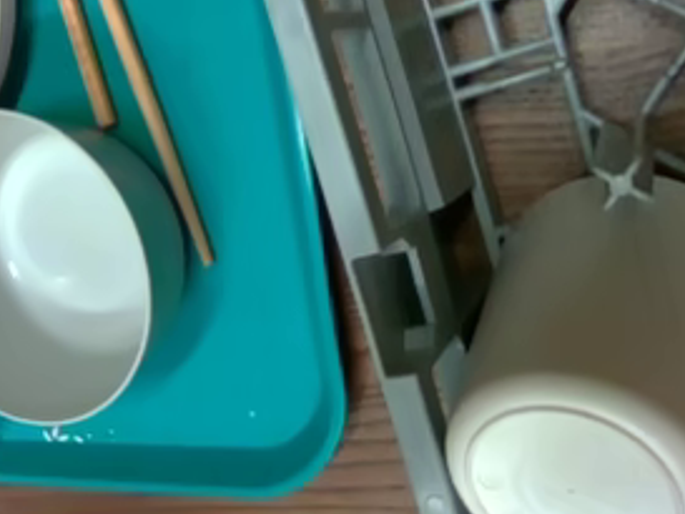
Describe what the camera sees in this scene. A teal tray on a wood-grain surface holds a pale, round, open container and two thin wooden sticks. To its right is a grey plastic rack, with a whitish cup lying on its side so that its base shows at the lower right.
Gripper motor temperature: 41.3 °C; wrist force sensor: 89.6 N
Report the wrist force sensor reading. 89.6 N
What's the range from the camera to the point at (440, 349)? About 8.1 inches.
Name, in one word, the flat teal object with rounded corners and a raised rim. Tray
